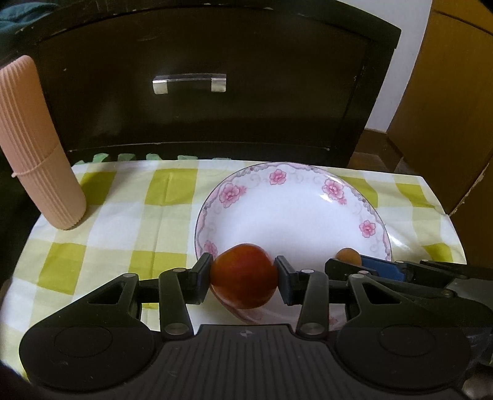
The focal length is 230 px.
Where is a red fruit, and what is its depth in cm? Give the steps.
Location: (245, 275)
Endpoints: (213, 288), (275, 266)
Size in pixels = sqrt((275 - 213)**2 + (288 - 266)**2) = 66 px
Physical size ~ 3.9 cm
Depth = focal length * physical size / size in pixels = 230 * 3.9 / 66 = 13.6 cm
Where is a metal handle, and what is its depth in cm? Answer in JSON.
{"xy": [218, 83], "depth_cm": 24.9}
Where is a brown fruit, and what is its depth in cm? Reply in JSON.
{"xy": [348, 256], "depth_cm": 18.6}
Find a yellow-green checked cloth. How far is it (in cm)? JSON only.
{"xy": [123, 234], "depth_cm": 21.5}
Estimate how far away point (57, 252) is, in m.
0.187
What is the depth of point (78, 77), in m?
0.213
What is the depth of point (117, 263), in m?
0.193
